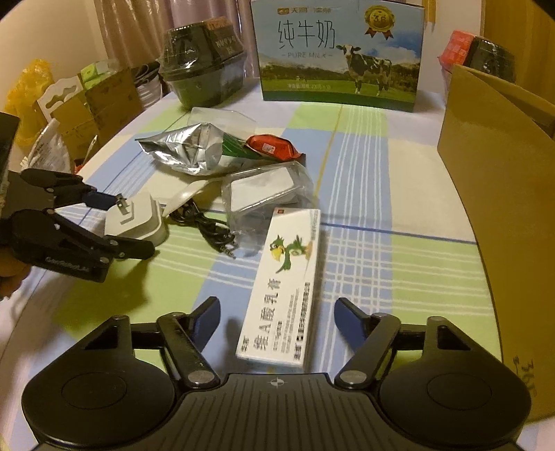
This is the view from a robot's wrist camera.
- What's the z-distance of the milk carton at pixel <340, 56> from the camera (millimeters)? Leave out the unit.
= 327
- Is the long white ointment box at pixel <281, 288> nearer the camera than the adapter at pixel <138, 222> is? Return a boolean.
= true
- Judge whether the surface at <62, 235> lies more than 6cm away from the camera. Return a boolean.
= true
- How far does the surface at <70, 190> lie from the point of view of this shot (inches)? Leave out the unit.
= 7.6
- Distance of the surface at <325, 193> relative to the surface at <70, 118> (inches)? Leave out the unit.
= 45.3
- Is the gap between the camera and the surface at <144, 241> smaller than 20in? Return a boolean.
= true
